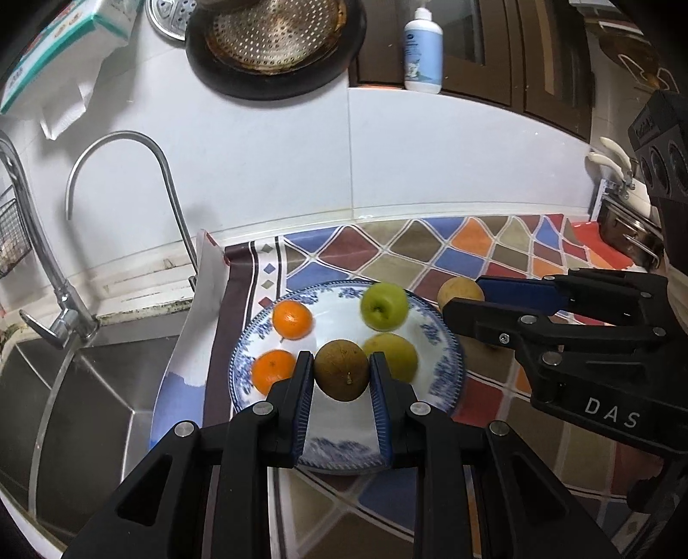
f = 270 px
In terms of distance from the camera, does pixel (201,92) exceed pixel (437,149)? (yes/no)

No

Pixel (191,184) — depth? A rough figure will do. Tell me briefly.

309 millimeters from the camera.

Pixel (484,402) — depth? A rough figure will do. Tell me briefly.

Close to 194 millimeters.

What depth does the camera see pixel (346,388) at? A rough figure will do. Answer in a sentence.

I'd say 110 millimeters.

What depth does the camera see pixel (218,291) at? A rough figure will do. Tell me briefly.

320 millimeters.

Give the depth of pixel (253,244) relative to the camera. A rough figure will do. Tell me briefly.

Somewhere near 354 millimeters.

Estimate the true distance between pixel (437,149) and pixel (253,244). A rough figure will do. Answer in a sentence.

The distance is about 314 millimeters.

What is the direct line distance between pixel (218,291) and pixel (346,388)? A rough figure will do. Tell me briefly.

roughly 269 millimeters

